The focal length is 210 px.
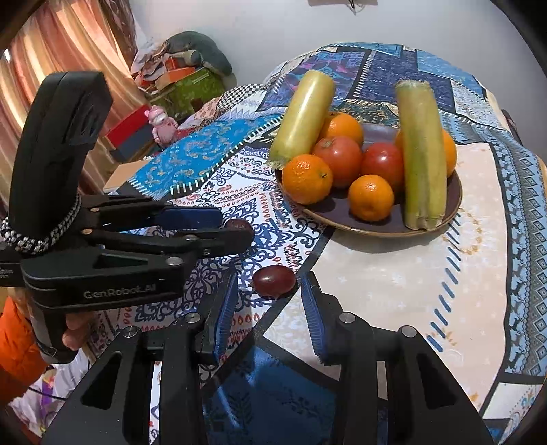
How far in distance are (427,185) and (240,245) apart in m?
0.13

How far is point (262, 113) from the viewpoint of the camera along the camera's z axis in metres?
0.39

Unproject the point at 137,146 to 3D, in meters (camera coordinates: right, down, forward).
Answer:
(-0.624, -0.388, 0.826)

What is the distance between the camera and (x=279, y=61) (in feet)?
3.69

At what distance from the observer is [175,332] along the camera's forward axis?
65 mm

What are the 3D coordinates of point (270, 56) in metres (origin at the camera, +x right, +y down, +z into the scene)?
(0.023, -1.173, 1.109)

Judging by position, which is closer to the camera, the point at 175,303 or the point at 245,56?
the point at 175,303

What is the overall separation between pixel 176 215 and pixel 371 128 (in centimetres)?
24.3

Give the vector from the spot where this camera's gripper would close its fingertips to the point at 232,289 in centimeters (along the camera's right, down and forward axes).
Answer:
(-1.8, -0.6, -2.8)

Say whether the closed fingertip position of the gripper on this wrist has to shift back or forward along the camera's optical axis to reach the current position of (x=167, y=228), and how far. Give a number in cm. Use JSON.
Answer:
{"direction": "forward", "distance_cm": 2.2}

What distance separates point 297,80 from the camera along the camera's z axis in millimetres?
414

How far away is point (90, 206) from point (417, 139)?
0.753 ft

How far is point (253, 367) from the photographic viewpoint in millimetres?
98

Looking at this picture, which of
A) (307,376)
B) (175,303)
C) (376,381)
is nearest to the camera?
(376,381)

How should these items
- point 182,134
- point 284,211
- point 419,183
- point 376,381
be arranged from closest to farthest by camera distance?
point 376,381
point 419,183
point 284,211
point 182,134

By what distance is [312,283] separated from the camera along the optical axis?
104 millimetres

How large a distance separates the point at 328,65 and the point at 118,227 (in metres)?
0.54

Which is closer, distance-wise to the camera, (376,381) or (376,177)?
(376,381)

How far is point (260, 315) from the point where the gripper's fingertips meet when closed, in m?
0.02

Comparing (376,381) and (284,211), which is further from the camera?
(284,211)

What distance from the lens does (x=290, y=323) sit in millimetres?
116

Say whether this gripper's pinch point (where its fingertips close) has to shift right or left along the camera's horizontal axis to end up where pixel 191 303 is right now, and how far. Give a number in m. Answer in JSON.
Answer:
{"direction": "left", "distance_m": 0.054}

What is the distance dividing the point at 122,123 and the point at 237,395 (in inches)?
42.89

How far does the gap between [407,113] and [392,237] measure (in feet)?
0.30

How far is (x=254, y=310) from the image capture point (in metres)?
0.12

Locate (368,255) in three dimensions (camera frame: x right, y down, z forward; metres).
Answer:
(0.072, 0.020, 0.137)

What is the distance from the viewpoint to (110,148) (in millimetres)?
768
